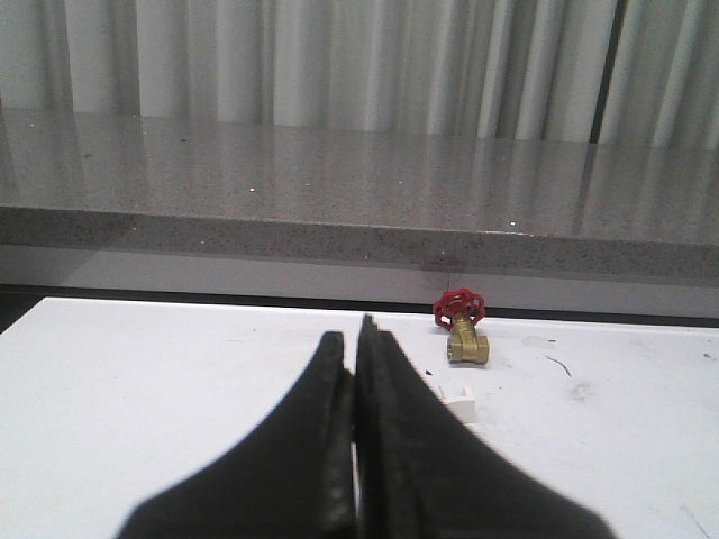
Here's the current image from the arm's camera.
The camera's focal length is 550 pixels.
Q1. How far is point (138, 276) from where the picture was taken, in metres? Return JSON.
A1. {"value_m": 0.587}

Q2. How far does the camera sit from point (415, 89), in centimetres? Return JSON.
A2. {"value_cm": 116.3}

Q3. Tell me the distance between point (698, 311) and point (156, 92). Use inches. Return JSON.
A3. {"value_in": 39.8}

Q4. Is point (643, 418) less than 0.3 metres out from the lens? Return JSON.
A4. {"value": false}

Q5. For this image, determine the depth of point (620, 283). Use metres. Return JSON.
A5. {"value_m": 0.585}

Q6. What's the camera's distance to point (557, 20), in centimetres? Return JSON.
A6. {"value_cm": 109.4}

